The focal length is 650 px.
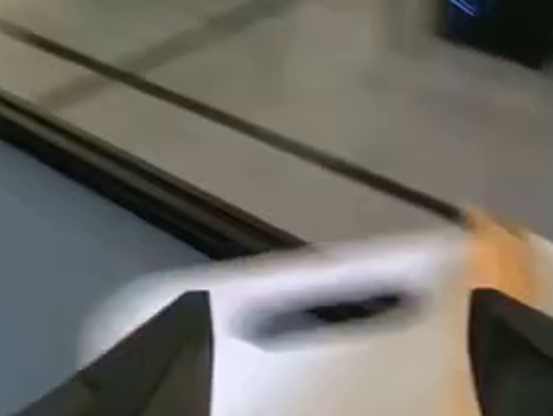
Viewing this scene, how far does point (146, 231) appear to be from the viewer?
32.0cm

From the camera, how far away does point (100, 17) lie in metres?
2.813

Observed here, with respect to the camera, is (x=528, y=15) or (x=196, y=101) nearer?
(x=196, y=101)

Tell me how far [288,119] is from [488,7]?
48.29 inches

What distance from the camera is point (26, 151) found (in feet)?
1.195

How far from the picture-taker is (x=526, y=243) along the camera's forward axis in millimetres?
201

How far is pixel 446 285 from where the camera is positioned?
0.204 m

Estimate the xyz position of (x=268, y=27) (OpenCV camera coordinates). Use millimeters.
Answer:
(-35, -789, 2840)

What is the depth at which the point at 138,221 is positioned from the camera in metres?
0.326

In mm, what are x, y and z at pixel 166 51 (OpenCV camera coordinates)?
(-438, -624, 2585)

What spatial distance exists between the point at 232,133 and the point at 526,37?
150.1 centimetres

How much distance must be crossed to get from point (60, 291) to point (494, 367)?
22.9 cm

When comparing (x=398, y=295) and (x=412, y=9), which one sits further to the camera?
(x=412, y=9)

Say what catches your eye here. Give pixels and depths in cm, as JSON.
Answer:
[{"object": "tan utensil", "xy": [490, 267], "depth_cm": 19.6}]

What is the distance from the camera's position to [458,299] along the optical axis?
204 mm

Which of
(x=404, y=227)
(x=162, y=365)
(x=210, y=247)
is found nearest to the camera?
(x=162, y=365)

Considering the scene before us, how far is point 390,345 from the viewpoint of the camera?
8.83 inches

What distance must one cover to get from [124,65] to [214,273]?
7.565ft
